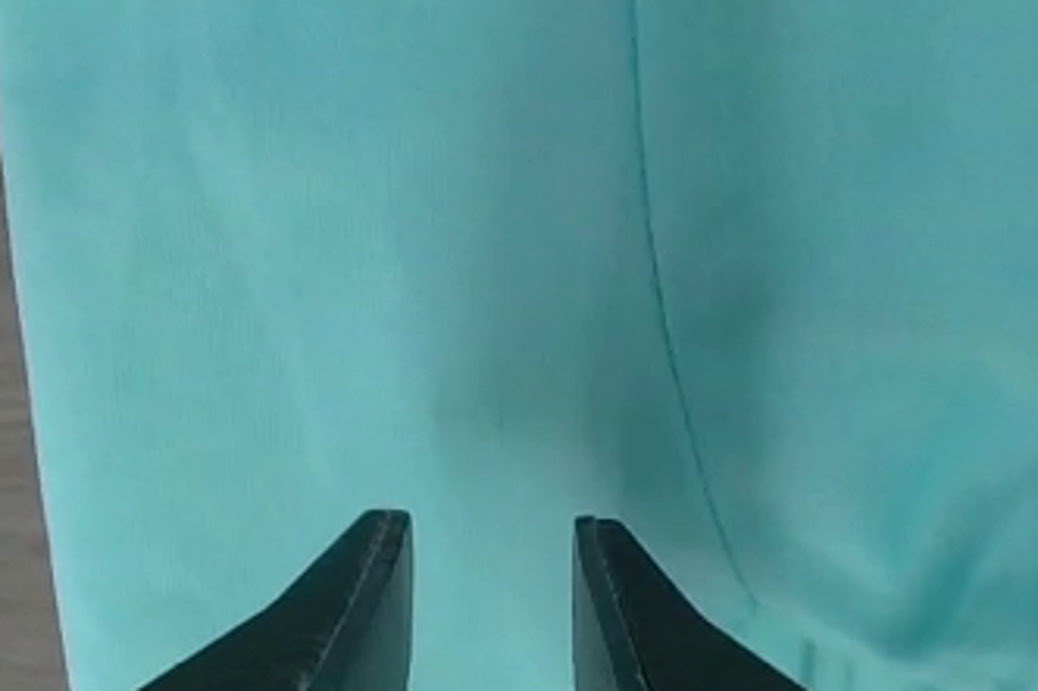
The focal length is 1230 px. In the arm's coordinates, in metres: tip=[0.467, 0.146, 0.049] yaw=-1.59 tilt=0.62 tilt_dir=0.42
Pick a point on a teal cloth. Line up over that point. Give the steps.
Teal cloth: at (861, 120)
Going straight down, the gripper lands at: (560, 448)
Offset right in the picture ≈ 0.038 m
Offset up in the picture ≈ 0.049 m
Picture right, in the arm's axes = (cos(yaw), sin(yaw)) = (cos(-1.59), sin(-1.59)) = (-0.019, -1.000)
Picture up, in the arm's axes = (-sin(yaw), cos(yaw)) = (1.000, -0.019)
Move = offset right × picture right + offset up × picture up = 0.038 × (-0.019, -1.000) + 0.049 × (1.000, -0.019) = (0.048, -0.039) m
New position = tip + move = (0.467, 0.146) + (0.048, -0.039) = (0.515, 0.107) m
Length of the move = √(0.048² + (-0.039)²) = 0.062 m
Lined up before moving (within 0.02 m)? 0.062 ≥ 0.02, so no
